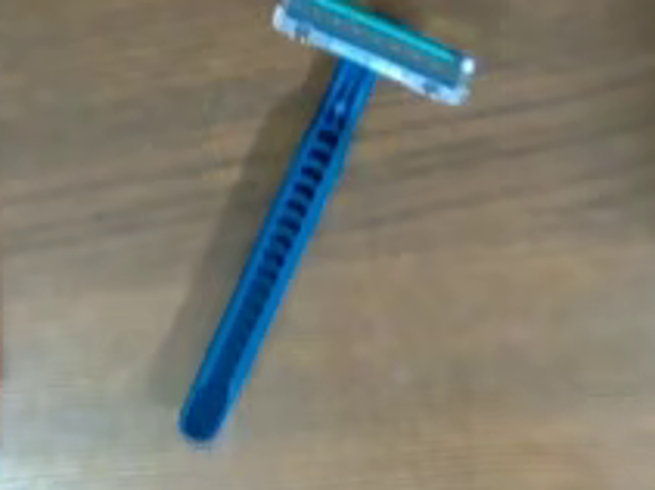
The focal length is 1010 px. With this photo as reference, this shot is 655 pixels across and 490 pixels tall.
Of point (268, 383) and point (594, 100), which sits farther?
point (268, 383)

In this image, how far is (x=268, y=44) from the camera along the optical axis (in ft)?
0.762

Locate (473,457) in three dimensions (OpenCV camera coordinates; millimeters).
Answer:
(37, 53, 264)

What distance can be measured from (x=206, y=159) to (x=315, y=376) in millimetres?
62

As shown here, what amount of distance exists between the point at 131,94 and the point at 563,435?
13.7cm

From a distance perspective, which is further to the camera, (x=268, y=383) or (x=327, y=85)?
(x=268, y=383)

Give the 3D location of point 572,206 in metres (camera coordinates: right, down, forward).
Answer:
(0.058, -0.010, 0.241)

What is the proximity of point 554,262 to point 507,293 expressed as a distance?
14 millimetres

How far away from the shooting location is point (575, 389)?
0.256 meters

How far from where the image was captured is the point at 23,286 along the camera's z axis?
255 millimetres

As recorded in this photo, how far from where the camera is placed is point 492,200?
0.242m

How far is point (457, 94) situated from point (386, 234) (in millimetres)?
44

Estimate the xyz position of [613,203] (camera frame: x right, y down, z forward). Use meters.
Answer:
(0.067, -0.010, 0.240)

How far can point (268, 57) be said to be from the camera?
0.233m

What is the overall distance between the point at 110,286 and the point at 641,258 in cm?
13.0

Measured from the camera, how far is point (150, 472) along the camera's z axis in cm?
27.0

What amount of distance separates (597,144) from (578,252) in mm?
27

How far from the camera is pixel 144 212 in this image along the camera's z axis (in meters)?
0.247

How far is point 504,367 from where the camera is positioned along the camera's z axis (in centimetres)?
25.5

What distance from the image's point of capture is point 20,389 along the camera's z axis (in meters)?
0.264
